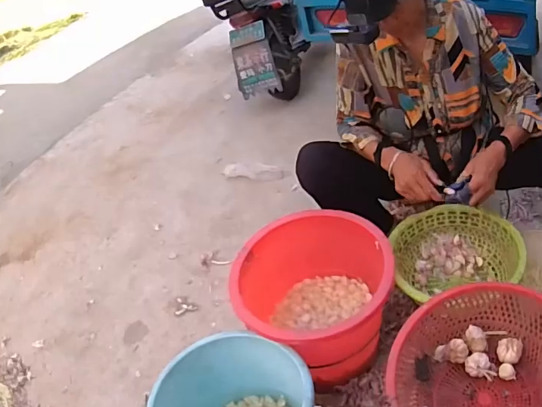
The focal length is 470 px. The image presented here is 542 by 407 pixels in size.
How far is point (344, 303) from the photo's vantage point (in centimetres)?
109.9

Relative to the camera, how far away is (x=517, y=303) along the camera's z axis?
0.760m

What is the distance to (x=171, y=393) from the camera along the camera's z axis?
0.855 metres

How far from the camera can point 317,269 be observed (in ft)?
3.825

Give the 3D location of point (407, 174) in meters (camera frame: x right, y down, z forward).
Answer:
(0.303, -0.068, 0.998)

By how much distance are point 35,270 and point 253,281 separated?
1.052 meters

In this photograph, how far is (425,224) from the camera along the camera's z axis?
1.086 m

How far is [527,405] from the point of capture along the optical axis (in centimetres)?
67.2

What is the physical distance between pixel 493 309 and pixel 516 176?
0.358m

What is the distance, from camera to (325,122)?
198.1 centimetres

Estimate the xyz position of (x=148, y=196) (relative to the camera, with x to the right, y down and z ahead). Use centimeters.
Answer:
(-48.7, -3.2, 182.3)

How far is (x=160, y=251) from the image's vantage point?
1.549m

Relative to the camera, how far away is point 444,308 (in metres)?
0.794

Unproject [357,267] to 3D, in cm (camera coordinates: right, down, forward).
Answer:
(21.2, 15.2, 111.9)
